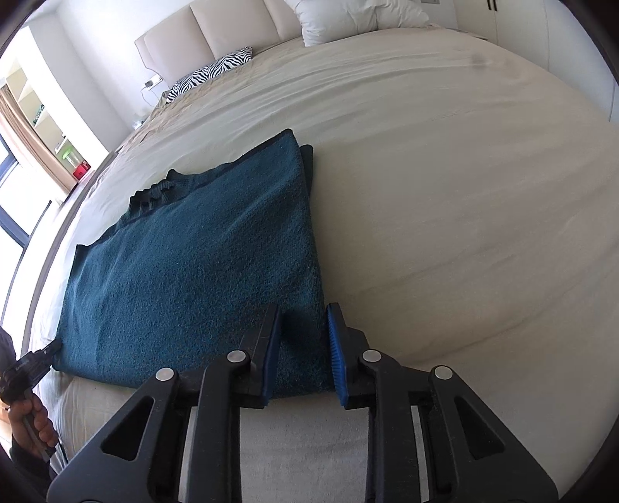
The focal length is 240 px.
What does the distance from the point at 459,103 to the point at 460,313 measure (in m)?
0.290

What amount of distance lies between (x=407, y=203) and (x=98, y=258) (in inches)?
15.81

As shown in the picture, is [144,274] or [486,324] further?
[144,274]

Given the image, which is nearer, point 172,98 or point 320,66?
point 320,66

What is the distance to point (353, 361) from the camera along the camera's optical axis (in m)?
0.074

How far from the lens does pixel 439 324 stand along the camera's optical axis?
124 mm

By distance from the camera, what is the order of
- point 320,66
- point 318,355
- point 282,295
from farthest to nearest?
point 320,66
point 282,295
point 318,355

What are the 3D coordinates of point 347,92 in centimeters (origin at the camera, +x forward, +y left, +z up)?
(32.5, -7.0, 25.7)

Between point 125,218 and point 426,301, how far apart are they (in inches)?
15.89

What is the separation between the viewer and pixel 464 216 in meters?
0.154

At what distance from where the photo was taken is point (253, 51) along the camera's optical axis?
1.146m

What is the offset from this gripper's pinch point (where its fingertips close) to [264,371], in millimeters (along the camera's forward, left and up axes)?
(-59, 14, -3)

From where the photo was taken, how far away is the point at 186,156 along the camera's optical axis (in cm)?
38.0

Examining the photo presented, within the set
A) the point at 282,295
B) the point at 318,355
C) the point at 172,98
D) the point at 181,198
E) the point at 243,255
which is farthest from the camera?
the point at 172,98

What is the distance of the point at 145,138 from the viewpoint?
2.409ft

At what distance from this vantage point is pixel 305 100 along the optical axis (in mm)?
349

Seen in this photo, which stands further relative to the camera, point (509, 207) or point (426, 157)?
point (426, 157)

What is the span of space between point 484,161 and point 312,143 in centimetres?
19.1

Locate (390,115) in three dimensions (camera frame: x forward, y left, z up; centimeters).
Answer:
(25.3, -10.7, 16.9)

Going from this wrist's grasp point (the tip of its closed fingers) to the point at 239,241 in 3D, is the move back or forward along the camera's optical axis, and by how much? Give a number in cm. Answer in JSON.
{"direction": "forward", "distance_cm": 3.8}

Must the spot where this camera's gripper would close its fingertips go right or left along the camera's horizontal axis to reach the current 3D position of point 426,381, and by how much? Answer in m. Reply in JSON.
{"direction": "right", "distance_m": 0.038}

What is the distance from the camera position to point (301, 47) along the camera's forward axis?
82.0cm

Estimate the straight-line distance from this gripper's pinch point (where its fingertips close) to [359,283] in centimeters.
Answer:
4.7

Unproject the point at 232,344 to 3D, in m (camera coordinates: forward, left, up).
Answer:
(0.125, 0.041, -0.053)

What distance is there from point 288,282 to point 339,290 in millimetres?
38

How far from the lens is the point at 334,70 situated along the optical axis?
1.375 ft

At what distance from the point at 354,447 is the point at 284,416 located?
4.6 cm
